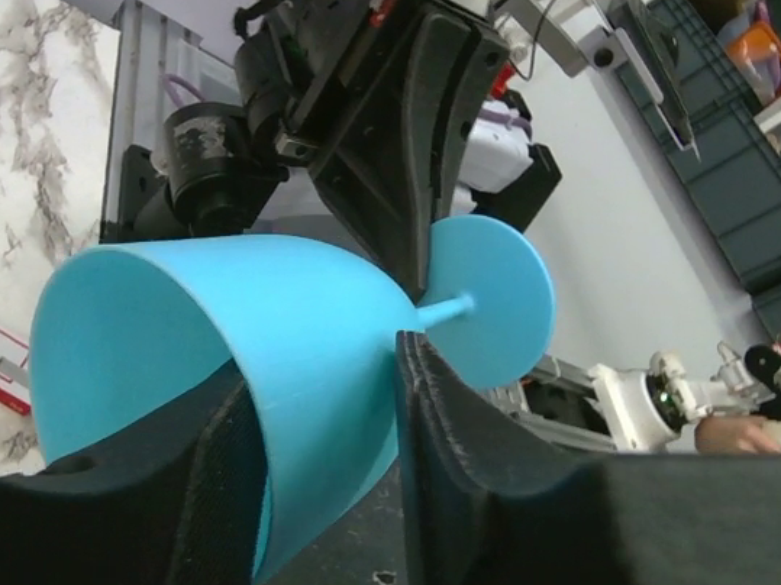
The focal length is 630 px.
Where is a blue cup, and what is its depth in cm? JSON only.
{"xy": [157, 309], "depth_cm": 15.3}
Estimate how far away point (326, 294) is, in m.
0.136
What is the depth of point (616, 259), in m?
2.315
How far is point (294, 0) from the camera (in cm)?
33.1
